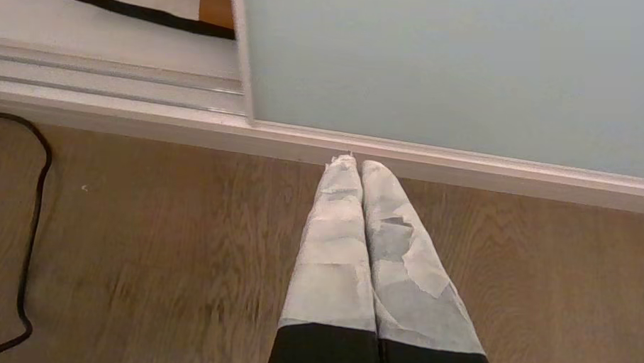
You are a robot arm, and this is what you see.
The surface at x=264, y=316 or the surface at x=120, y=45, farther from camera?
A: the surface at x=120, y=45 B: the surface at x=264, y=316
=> A
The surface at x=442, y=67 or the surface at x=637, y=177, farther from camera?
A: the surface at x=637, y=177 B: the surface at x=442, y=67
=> A
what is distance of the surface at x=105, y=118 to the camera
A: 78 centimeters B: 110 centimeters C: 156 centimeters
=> A
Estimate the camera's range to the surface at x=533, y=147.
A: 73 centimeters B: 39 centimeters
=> A
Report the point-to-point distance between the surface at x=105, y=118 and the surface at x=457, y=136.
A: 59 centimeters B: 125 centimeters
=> A
